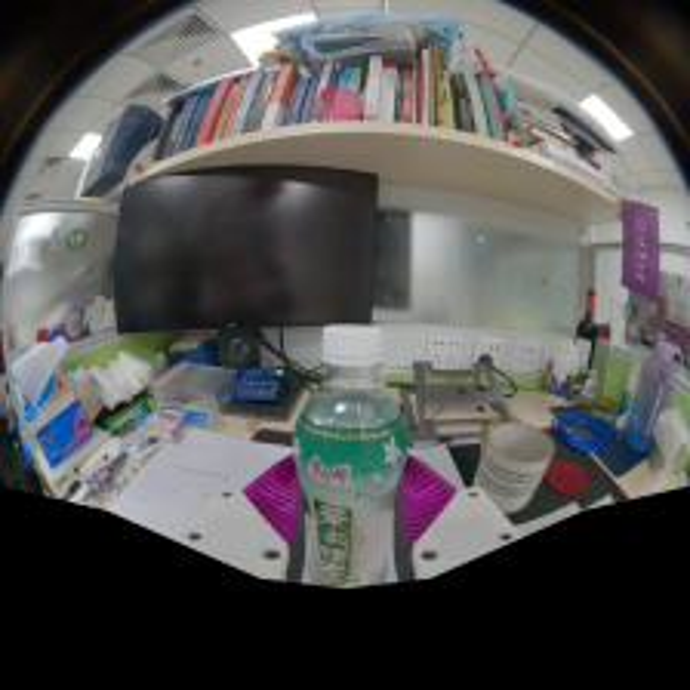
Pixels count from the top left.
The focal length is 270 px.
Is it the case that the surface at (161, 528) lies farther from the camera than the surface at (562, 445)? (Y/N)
N.
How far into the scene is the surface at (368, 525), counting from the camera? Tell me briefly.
Approximately 0.107 m.
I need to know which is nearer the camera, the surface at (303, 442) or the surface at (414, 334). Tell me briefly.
Should be the surface at (303, 442).
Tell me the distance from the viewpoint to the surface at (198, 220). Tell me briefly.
Somewhere near 0.414 m.
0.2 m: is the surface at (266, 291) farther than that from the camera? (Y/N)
Y.
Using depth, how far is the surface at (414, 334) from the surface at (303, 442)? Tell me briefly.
roughly 0.508 m
